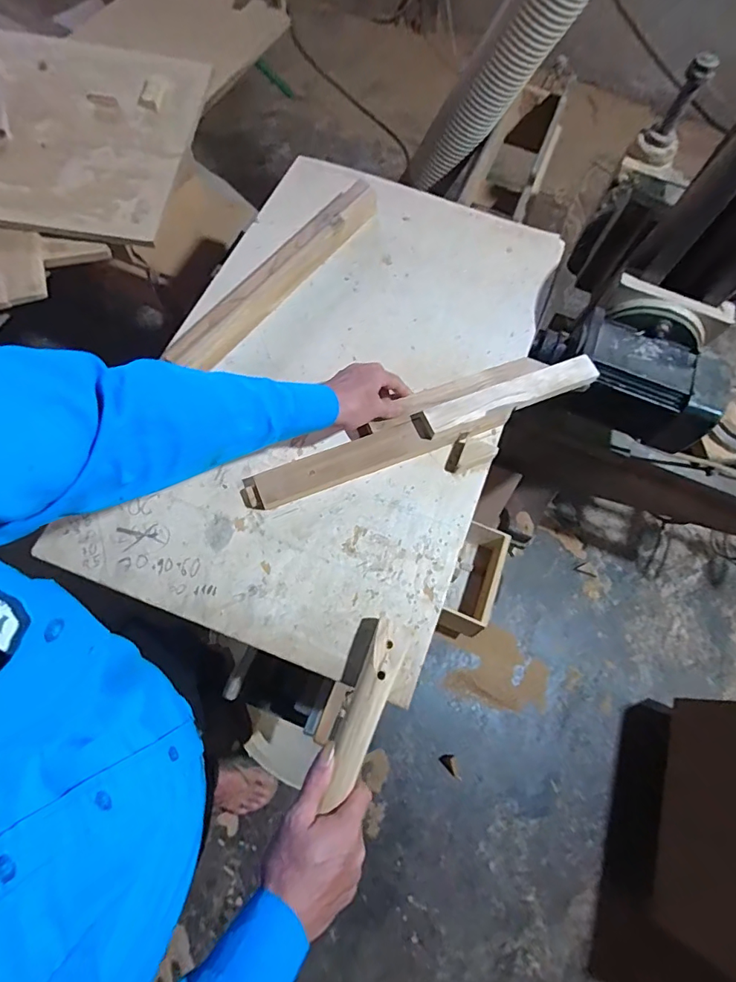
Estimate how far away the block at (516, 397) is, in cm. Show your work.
Opposite edges: (416, 431), (595, 366)
True size ≈ 27.2 cm
Size in the image = √((595 − 416)² + (431 − 366)²) = 190 px
Focal length ≈ 470 px
Depth = focal length × true size ÷ size in the image = 470 × 27.2 ÷ 190 = 67.3 cm
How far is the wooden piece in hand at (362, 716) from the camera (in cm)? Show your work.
Opposite edges: (390, 620), (318, 812)
True size ≈ 22.9 cm
Size in the image = √((390 − 318)² + (812 − 620)²) = 205 px
Depth = focal length × true size ÷ size in the image = 470 × 22.9 ÷ 205 = 52.5 cm
